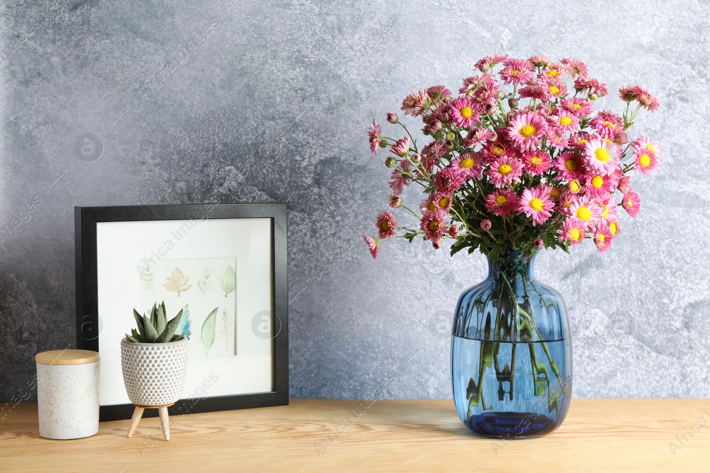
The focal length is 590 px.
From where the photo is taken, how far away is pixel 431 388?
3.41 feet

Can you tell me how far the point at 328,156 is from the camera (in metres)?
1.01

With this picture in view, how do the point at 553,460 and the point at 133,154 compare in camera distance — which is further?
the point at 133,154

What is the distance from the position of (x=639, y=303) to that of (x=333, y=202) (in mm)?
573

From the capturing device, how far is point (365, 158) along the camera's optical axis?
1.02 metres

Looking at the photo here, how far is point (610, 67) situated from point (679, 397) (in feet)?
1.97

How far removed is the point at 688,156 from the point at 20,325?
119cm

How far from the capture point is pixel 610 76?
1.02 m

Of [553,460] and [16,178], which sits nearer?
[553,460]

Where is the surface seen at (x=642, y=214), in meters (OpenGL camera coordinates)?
(0.51, 0.04, -1.04)

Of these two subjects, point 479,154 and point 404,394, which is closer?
point 479,154

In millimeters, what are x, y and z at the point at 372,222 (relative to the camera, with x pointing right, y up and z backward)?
(31, 24, -1021)

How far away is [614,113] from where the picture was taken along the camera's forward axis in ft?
3.34

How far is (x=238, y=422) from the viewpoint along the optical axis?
34.9 inches

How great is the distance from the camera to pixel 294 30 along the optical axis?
1.00m

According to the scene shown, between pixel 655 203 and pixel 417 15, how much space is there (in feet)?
1.75

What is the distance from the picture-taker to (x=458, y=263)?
1.03 m

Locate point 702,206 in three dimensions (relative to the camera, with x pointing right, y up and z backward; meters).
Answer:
(0.62, 0.05, -1.04)

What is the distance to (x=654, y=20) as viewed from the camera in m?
1.03

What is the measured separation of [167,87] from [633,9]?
0.81 m

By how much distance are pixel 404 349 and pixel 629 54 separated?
650 mm
